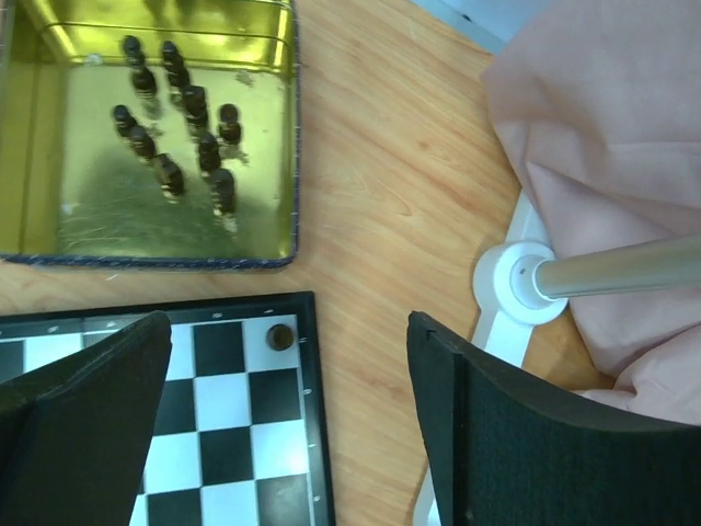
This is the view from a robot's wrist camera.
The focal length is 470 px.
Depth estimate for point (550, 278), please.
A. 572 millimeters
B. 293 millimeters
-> B. 293 millimeters
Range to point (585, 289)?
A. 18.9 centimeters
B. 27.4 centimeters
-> B. 27.4 centimeters
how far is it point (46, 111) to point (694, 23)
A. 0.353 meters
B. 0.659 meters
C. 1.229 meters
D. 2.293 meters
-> A. 0.353 meters
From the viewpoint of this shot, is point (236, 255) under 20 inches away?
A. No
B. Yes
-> B. Yes
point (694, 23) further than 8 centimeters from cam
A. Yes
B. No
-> A. Yes
